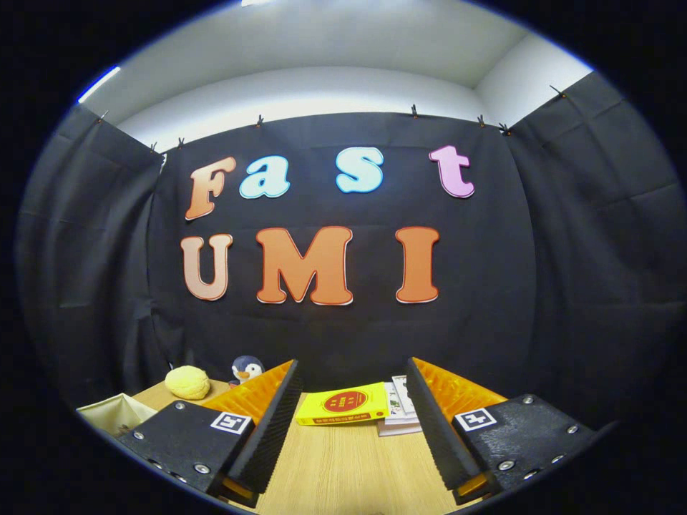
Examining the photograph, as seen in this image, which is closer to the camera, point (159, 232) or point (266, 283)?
point (266, 283)

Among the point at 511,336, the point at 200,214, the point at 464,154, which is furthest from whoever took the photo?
the point at 200,214

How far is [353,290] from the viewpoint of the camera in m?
0.790

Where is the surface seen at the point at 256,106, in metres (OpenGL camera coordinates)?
(-0.515, 1.017, -1.022)

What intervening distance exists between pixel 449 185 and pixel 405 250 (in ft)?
1.145

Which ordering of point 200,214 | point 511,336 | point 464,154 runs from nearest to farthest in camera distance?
point 511,336
point 464,154
point 200,214

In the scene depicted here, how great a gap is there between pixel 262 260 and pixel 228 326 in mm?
355

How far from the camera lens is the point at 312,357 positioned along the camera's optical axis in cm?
77.9

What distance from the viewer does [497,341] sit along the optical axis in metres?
0.698

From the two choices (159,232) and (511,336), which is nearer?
(511,336)

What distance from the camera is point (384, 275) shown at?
30.85 inches

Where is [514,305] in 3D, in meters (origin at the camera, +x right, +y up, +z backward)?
(0.648, -0.204, -0.704)

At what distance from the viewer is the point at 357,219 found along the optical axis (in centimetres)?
81.9

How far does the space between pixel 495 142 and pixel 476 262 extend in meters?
0.662

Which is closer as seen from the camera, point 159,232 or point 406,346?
point 406,346

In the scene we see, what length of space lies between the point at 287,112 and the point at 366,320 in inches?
47.18

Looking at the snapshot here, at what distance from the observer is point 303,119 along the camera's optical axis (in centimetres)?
92.3

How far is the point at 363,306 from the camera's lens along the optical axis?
779 mm

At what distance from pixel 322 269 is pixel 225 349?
0.589 m

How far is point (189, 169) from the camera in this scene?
39.23 inches

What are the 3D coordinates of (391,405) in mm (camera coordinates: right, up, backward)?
(123, -444, -487)

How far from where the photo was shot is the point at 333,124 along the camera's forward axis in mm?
893

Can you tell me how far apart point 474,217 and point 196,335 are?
1.317 m
